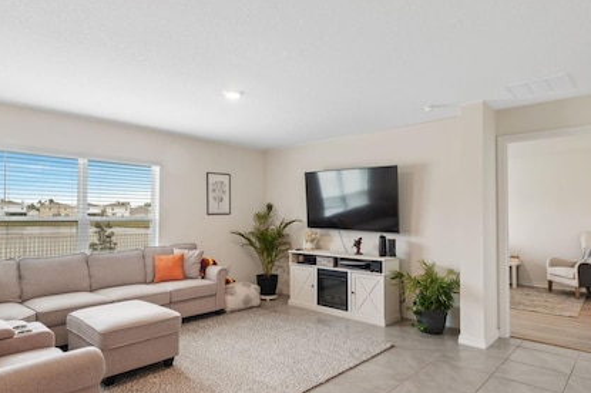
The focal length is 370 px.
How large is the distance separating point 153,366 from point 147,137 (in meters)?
3.13

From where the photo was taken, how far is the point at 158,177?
17.2 feet

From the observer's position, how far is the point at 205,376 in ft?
9.81

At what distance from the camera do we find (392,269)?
4.74 m

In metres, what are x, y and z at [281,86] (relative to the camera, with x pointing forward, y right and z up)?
(3.37, -0.14, 0.98)

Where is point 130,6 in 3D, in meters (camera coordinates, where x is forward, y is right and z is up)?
(2.09, -0.92, 1.05)

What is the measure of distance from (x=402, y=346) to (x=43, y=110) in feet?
15.2

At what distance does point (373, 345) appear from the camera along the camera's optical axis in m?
3.78

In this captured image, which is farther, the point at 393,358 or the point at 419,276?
the point at 419,276

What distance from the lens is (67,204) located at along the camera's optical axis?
14.4 feet

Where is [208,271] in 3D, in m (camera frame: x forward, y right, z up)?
(4.93, -1.17, -1.01)

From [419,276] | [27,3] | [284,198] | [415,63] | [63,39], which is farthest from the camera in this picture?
[284,198]

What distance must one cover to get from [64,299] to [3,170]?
1.58 meters

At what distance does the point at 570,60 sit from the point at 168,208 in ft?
15.5

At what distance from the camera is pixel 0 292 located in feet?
11.6

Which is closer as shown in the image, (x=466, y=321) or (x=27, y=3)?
(x=27, y=3)

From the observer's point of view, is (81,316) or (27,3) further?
(81,316)

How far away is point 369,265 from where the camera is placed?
15.8 feet

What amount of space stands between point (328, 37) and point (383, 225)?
2.94 meters

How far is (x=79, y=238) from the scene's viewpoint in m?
4.48

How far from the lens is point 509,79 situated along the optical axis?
3.25 meters

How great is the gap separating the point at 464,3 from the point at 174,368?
3.36m

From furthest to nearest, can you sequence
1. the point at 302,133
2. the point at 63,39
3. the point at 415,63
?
the point at 302,133 → the point at 415,63 → the point at 63,39
